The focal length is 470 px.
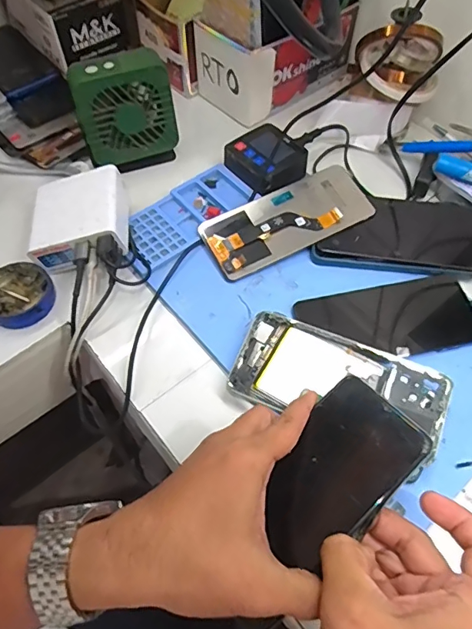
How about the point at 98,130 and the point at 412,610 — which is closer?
the point at 412,610

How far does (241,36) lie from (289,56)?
0.063m

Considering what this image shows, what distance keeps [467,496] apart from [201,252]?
30.4cm

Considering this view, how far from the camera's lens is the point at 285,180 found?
0.487 meters

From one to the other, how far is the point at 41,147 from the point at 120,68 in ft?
0.481

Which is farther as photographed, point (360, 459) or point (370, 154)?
point (370, 154)

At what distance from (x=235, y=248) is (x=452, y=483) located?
26.9cm

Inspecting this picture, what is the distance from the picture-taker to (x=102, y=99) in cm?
45.2

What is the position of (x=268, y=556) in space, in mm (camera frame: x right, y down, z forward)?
(18, 131, 253)

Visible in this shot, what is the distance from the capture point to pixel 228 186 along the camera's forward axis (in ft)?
1.659

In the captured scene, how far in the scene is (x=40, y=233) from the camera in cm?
42.9

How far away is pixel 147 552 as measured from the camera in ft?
0.793

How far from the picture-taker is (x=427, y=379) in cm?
36.7

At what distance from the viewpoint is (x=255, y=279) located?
442mm

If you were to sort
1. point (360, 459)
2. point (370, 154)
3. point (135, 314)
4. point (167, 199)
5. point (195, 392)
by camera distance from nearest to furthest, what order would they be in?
point (360, 459), point (195, 392), point (135, 314), point (167, 199), point (370, 154)

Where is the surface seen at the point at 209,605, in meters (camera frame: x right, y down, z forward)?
(-0.014, 0.148, 0.239)

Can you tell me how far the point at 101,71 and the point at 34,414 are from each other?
345mm

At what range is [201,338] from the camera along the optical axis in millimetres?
413

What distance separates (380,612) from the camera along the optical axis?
230 millimetres

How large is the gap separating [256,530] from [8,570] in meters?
0.134

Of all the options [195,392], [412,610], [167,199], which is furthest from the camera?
[167,199]

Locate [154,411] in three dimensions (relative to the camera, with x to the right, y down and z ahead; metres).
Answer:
(-0.066, 0.079, 0.383)

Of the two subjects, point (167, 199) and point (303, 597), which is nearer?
point (303, 597)
